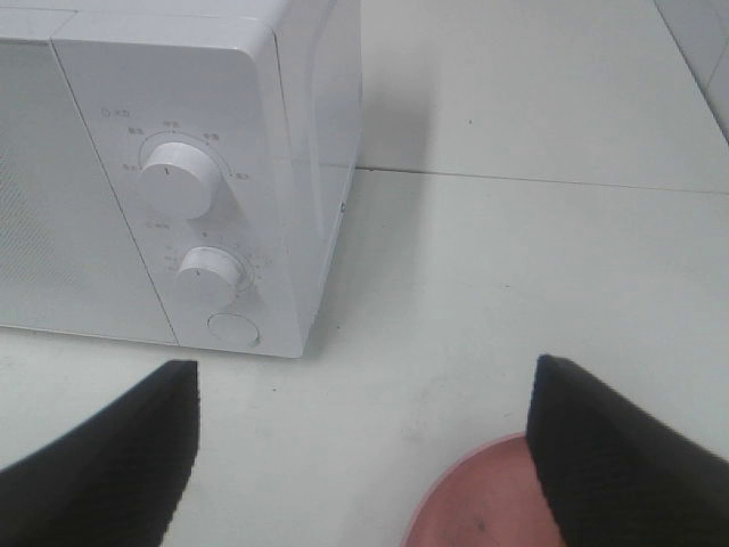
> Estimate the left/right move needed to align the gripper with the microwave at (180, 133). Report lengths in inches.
left: 3.4
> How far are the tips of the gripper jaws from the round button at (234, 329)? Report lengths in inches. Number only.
11.4
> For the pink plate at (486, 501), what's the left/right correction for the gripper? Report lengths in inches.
right: 3.0
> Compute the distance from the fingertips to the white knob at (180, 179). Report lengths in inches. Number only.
7.7
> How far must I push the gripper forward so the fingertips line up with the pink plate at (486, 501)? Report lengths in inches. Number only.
6.6
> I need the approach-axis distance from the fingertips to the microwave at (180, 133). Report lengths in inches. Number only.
7.2
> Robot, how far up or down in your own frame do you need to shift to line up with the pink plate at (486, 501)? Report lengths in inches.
down: 7.6
